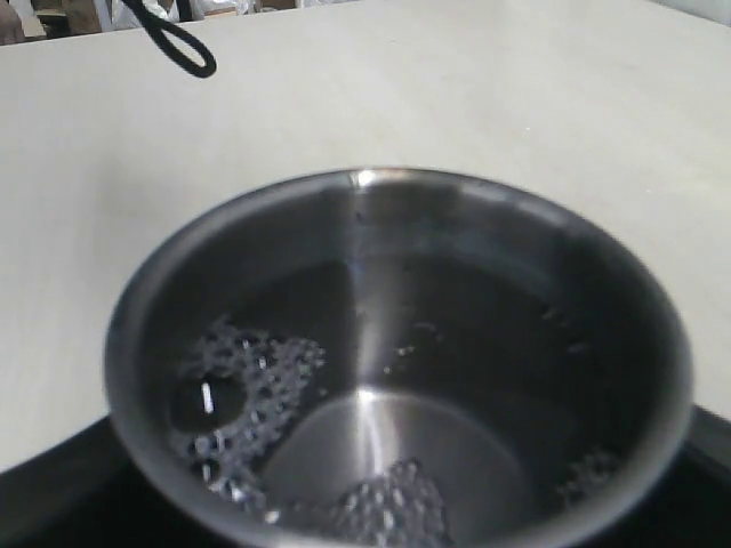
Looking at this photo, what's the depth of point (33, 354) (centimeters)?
That's 18.2 centimeters.
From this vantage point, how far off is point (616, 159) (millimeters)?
Looks like 271 millimeters.
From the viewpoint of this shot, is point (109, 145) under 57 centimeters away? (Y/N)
Y
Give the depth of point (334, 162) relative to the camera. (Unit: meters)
That's 0.279 meters.
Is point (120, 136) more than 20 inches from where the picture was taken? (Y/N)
N
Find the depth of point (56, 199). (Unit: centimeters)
Approximately 26.0 centimeters.
